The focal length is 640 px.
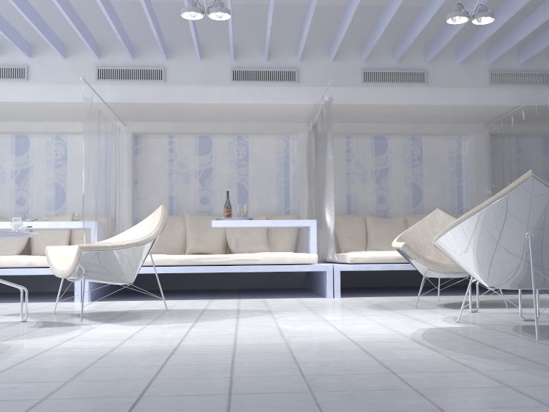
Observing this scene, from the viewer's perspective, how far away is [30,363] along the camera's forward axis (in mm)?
2359

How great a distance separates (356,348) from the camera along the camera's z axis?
262cm

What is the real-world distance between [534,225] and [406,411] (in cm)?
171

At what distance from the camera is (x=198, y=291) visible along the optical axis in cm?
713

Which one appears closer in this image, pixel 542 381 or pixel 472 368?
pixel 542 381

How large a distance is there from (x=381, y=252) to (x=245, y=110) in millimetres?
2335

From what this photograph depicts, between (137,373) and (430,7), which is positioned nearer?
(137,373)

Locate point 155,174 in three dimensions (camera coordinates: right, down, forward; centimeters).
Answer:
(-145, -39, 795)

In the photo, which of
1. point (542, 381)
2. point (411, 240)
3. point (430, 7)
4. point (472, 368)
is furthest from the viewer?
point (430, 7)

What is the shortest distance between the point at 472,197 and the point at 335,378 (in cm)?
652

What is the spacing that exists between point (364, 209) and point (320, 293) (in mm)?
2094

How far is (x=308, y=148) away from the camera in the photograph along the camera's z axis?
24.5 ft

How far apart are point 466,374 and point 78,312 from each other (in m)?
3.29

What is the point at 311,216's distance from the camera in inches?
292

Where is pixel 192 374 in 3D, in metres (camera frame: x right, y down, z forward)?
(-0.27, 0.55, 2.09)

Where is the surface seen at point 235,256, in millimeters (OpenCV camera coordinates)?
(-345, 447, 5738)

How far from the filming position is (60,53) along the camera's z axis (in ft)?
21.8

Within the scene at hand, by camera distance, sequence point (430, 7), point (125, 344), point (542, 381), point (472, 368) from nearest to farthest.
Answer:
point (542, 381) < point (472, 368) < point (125, 344) < point (430, 7)

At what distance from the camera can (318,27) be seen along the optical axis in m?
6.96

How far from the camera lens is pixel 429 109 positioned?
7173 mm

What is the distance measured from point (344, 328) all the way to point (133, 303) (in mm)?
2610

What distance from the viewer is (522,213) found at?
2.94m

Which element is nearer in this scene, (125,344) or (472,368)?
(472,368)
